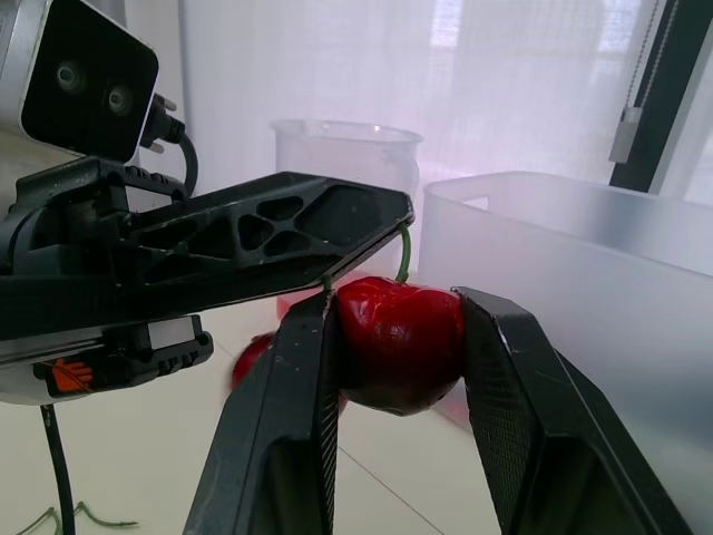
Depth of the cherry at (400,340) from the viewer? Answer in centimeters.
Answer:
8.2 cm or so.
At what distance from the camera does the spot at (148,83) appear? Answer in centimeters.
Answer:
Roughly 13.7 cm.
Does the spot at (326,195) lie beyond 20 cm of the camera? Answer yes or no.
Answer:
No.
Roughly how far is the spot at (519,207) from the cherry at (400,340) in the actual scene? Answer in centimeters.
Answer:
47.8 cm or so.
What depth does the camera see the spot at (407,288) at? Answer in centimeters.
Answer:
I'd say 9.0 cm.
